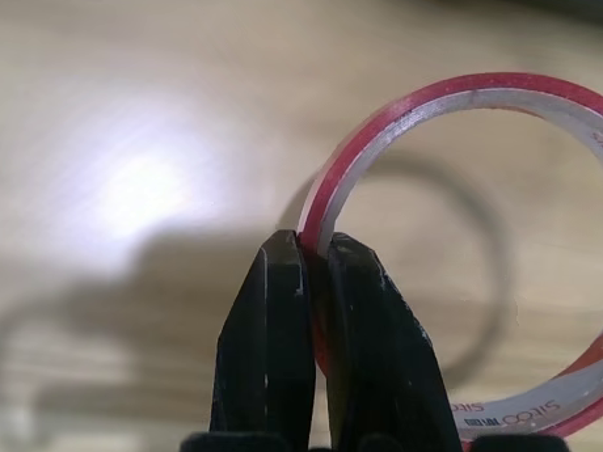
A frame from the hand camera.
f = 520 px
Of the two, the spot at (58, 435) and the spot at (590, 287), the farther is the spot at (590, 287).
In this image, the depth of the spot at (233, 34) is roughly seventeen centimetres.
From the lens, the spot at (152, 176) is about fifteen centimetres away.
